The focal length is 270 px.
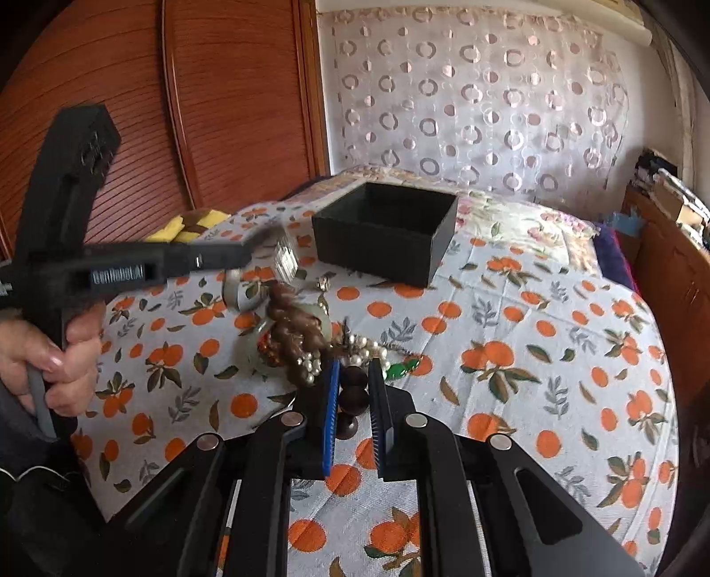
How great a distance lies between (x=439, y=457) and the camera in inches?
2.42

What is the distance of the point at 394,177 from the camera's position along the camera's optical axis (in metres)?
1.318

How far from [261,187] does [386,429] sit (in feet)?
3.959

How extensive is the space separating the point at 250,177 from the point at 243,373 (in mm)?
1049

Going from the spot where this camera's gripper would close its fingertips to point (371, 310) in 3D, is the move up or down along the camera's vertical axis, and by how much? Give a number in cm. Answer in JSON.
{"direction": "up", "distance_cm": 2.7}

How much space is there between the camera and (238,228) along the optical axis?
16.04 inches

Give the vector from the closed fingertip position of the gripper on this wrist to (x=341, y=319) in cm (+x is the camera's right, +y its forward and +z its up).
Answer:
(-1.2, 10.5, 1.9)

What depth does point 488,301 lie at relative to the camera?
237 mm

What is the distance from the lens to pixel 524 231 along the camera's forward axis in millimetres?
880

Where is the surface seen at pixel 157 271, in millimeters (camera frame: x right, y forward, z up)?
(-92, 104, 13)

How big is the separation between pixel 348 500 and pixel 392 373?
0.094m

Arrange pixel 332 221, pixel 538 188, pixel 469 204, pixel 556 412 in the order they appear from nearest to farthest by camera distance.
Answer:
pixel 556 412 < pixel 332 221 < pixel 469 204 < pixel 538 188

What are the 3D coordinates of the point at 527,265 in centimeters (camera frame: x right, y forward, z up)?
(20.6, 27.5, 4.1)

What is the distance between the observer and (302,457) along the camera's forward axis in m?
0.069

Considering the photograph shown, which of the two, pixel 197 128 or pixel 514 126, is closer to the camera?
pixel 197 128

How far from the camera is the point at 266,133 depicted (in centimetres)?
98.7

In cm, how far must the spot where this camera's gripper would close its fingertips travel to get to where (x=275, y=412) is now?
8.0

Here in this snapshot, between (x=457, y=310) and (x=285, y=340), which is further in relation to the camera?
(x=457, y=310)

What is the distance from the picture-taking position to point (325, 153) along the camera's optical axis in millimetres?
2171

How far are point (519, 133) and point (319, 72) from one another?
1652 mm

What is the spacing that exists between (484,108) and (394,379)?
6.726 ft

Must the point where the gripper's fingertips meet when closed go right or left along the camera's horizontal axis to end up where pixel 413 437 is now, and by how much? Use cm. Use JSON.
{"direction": "right", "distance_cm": 1.7}

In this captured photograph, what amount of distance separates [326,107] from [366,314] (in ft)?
7.843

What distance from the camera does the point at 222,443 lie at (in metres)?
0.068

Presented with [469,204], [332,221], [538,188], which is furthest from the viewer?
[538,188]

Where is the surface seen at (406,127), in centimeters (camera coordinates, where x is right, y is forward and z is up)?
(41.0, 177.7, 132.7)

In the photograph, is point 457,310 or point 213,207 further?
point 213,207
